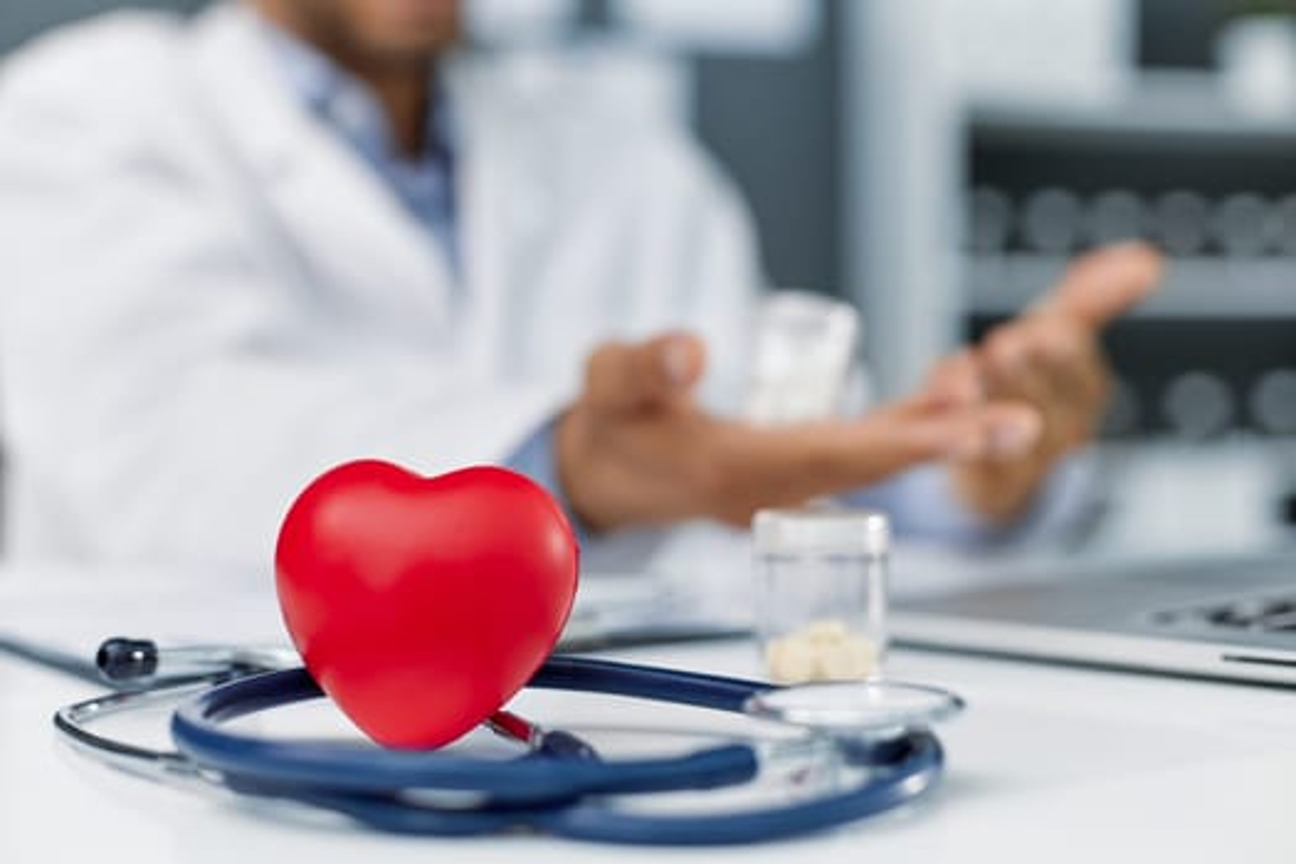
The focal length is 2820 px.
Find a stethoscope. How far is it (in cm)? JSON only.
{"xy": [549, 766], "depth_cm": 61.5}
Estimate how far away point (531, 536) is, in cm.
67.2
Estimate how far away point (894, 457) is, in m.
1.088
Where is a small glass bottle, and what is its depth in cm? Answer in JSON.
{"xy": [820, 593], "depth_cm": 87.9}
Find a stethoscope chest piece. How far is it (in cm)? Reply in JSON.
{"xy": [855, 707], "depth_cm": 64.3}
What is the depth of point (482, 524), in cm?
66.9
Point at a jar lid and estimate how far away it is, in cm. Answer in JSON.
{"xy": [823, 531], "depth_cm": 87.1}
